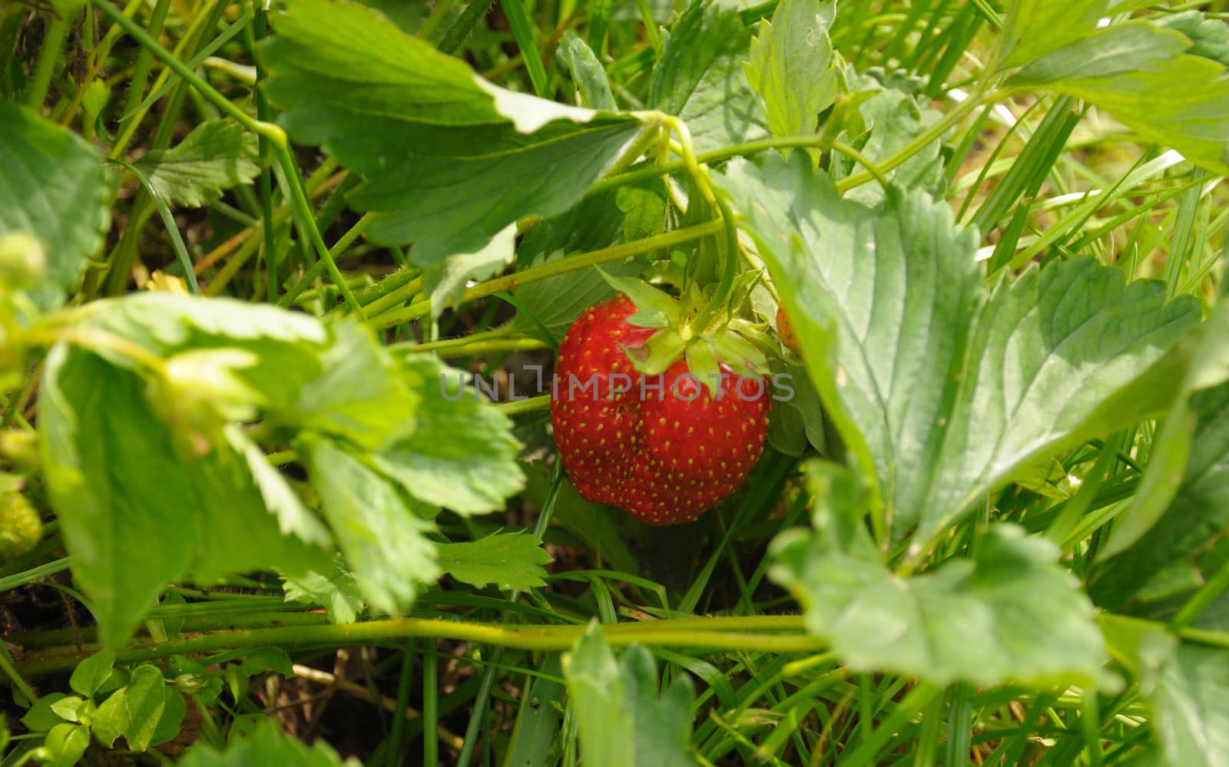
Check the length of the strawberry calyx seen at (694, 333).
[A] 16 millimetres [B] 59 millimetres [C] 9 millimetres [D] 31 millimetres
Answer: [D] 31 millimetres
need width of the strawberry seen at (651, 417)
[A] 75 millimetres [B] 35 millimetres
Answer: [B] 35 millimetres
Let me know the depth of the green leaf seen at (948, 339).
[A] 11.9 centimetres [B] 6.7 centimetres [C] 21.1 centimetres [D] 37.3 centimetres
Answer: [C] 21.1 centimetres
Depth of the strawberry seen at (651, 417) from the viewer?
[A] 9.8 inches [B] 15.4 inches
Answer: [A] 9.8 inches
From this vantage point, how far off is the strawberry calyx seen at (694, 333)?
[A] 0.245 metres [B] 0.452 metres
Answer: [A] 0.245 metres
